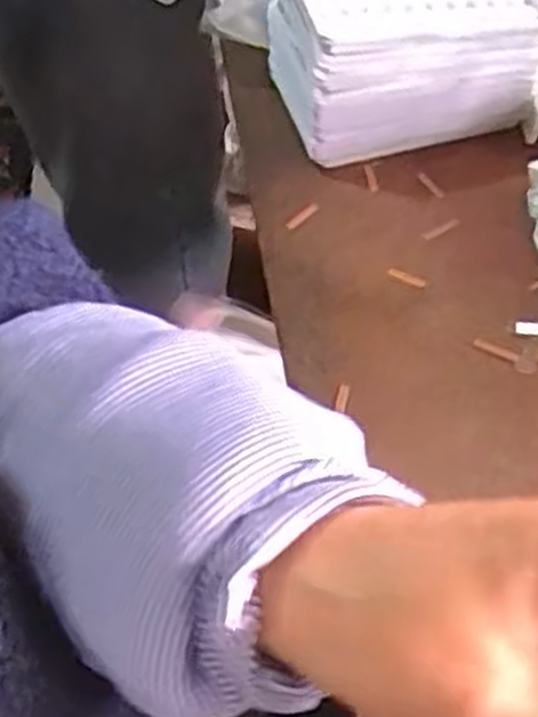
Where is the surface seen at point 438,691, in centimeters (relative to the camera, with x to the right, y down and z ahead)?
(3.8, 7.6, 19.9)

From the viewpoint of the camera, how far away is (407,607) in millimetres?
207

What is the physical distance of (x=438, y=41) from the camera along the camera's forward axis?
0.468 metres

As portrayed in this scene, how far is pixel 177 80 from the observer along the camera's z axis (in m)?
0.848

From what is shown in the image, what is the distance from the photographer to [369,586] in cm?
21.2

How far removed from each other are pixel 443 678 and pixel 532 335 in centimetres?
25.9

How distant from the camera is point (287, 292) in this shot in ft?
1.483

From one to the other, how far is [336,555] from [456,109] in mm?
354

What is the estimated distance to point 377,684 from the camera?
0.681 ft

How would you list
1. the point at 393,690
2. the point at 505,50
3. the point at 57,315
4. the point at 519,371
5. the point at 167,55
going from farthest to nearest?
the point at 167,55 → the point at 505,50 → the point at 519,371 → the point at 57,315 → the point at 393,690

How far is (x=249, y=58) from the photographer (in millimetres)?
592

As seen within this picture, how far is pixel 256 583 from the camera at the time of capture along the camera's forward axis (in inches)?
8.77

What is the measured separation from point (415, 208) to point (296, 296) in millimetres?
96

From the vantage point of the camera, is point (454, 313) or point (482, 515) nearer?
point (482, 515)

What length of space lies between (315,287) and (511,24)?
0.174 meters

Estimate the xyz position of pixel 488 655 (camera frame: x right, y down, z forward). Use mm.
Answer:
(50, 67, 197)

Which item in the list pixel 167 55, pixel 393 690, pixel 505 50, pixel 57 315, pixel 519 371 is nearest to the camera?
pixel 393 690

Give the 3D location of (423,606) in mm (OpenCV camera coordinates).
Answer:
(36, 58, 205)

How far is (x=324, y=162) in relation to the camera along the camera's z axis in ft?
1.689

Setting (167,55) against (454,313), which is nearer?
(454,313)

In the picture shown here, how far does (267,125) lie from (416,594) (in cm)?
38.9

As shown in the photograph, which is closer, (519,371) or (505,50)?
(519,371)

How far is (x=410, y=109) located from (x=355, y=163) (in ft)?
0.136
